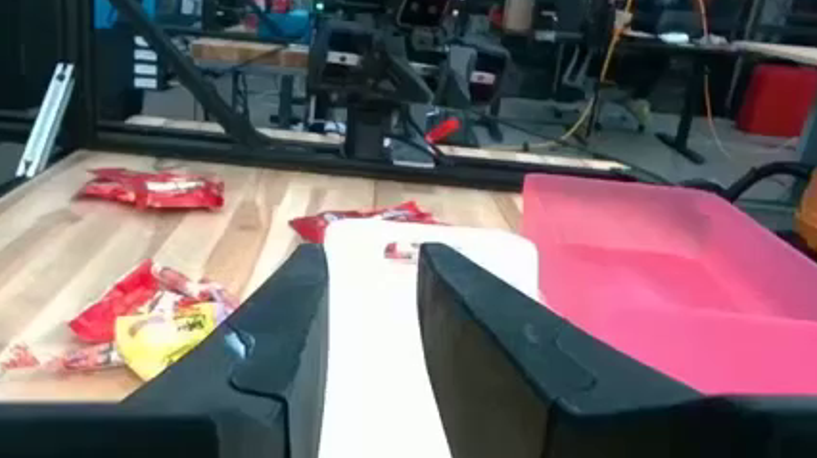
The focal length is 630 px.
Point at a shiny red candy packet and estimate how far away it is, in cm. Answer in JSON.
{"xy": [146, 190], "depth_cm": 63.2}
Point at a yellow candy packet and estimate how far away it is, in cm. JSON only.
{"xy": [160, 336], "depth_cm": 37.6}
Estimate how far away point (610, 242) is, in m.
0.626
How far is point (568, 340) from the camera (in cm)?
7.0
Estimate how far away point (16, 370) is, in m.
0.371
